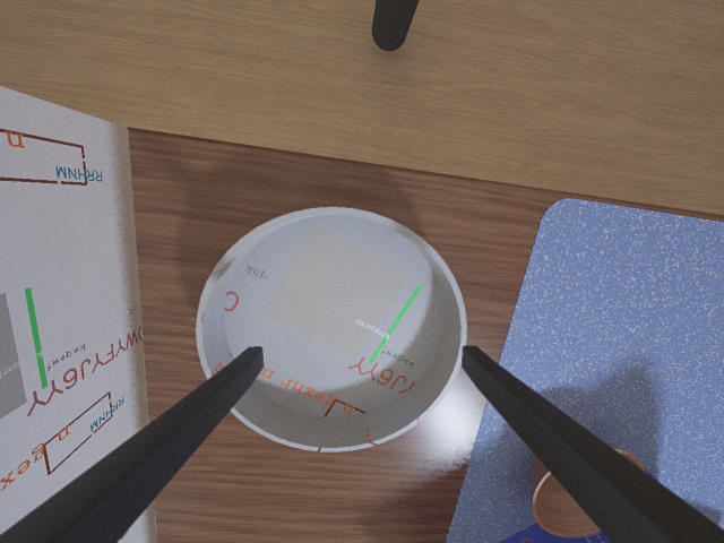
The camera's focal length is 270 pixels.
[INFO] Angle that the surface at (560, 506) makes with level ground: 54 degrees
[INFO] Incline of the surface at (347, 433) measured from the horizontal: 87 degrees
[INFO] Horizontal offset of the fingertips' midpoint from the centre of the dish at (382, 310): 1.6 cm
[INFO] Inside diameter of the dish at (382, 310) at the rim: 14.2 cm
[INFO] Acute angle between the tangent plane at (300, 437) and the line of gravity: 2 degrees
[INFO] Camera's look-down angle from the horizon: 75 degrees
